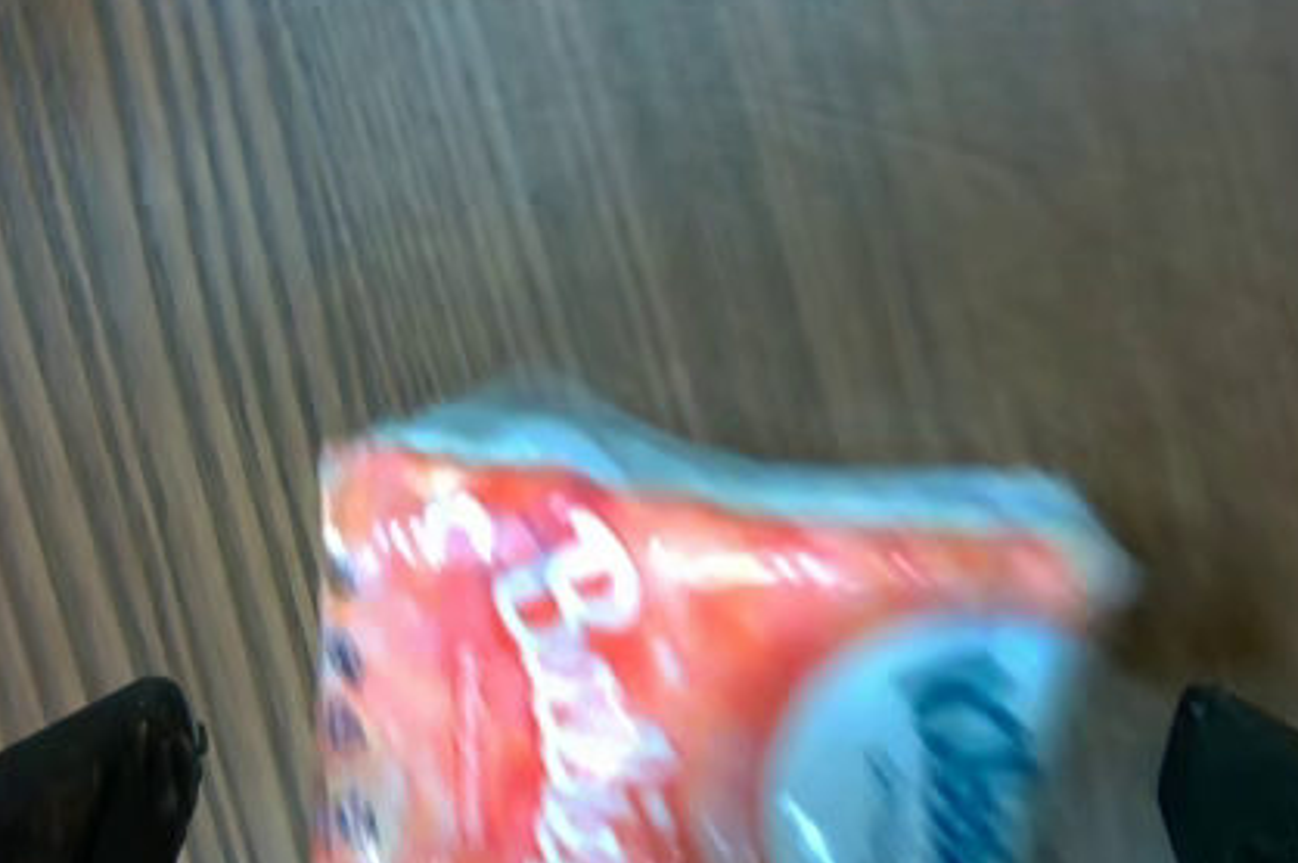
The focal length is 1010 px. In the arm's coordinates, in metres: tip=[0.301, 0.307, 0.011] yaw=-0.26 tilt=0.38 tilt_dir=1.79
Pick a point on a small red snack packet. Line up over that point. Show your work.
Small red snack packet: pixel (690, 693)
Going straight down, the gripper lands at: (677, 733)
Offset right in the image ≈ 0.003 m
Offset up in the image ≈ 0.008 m
Image right, in the arm's axes = (cos(yaw), sin(yaw)) = (cos(-0.26), sin(-0.26)) = (0.966, -0.257)
Image up, in the arm's axes = (-sin(yaw), cos(yaw)) = (0.257, 0.966)
Move = offset right × image right + offset up × image up = 0.003 × (0.966, -0.257) + 0.008 × (0.257, 0.966) = (0.005, 0.007) m
New position = tip + move = (0.301, 0.307) + (0.005, 0.007) = (0.306, 0.314) m
Length of the move = √(0.005² + 0.007²) = 0.009 m
Lined up before moving (within 0.02 m)? 0.009 < 0.02, so yes
